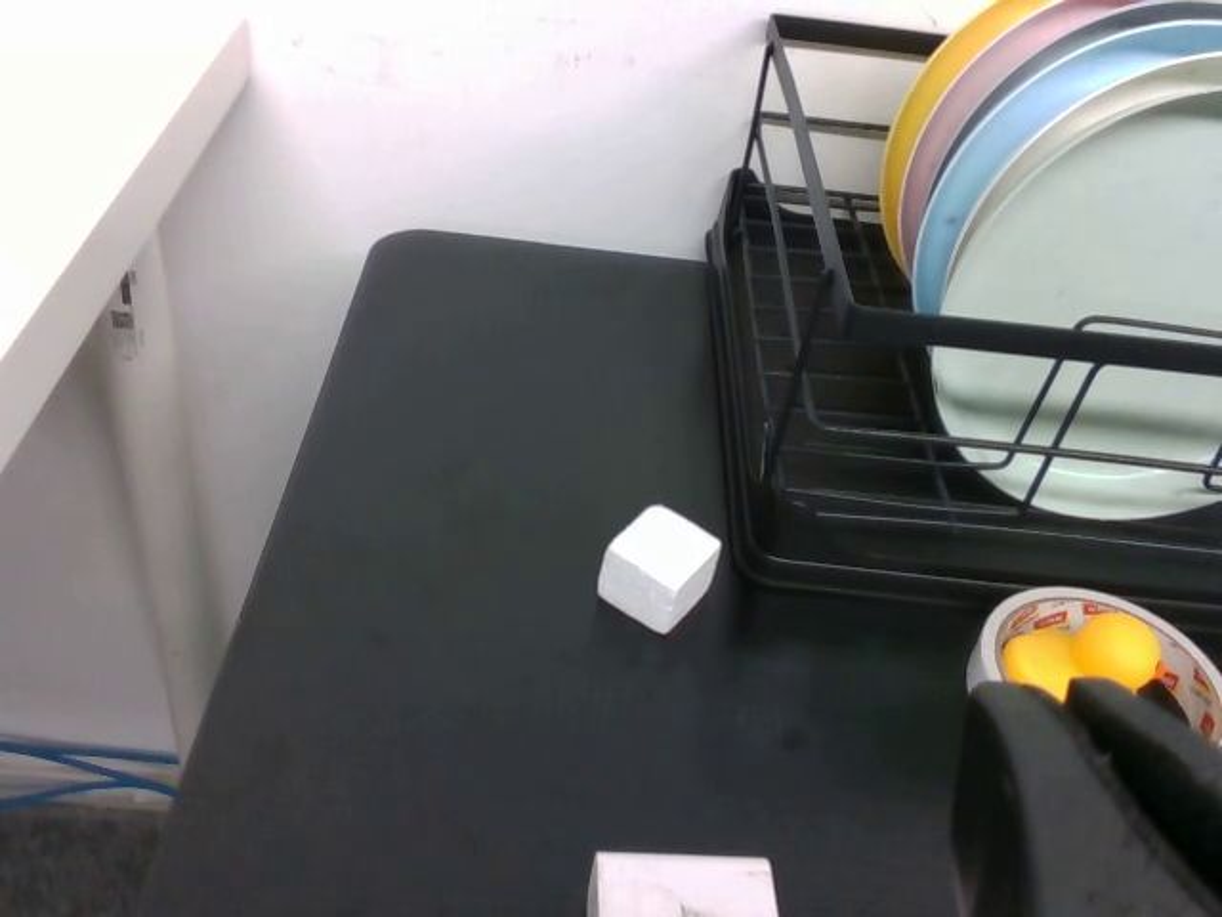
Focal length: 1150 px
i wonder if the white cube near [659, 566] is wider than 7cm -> Nope.
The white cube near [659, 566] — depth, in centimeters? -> 45.2cm.
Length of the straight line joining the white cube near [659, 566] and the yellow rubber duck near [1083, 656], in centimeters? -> 16.3cm.
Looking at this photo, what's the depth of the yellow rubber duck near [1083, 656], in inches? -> 17.2in.
